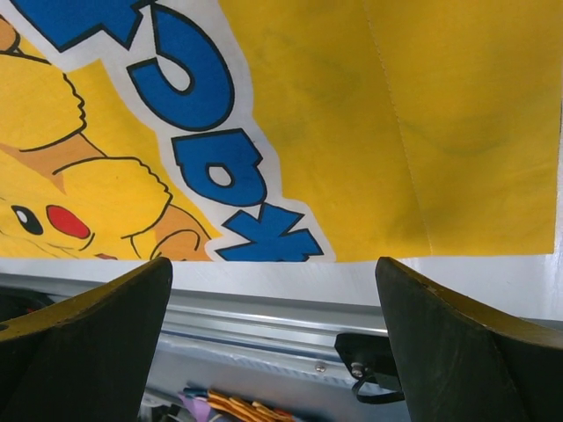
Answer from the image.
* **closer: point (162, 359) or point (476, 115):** Point (476, 115).
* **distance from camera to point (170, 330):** 0.396 meters.
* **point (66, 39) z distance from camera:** 0.131 meters.
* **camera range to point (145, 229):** 0.225 meters.
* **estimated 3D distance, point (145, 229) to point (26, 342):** 0.168 meters.
